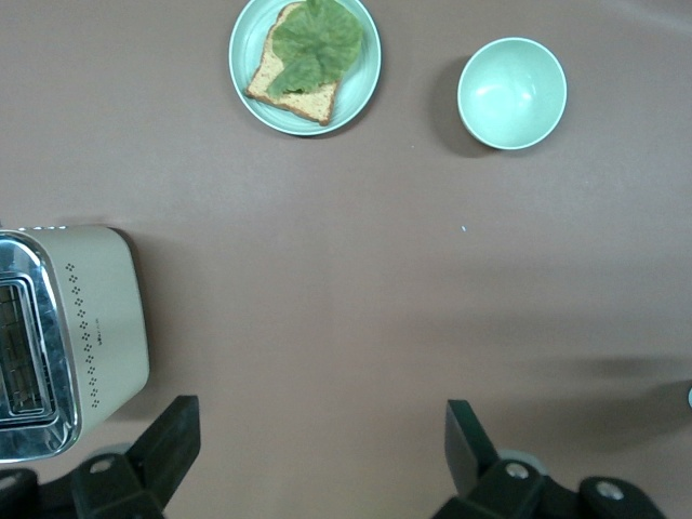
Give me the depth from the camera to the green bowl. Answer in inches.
About 22.1 in.
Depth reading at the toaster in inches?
About 18.0 in.
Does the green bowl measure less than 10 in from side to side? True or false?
True.
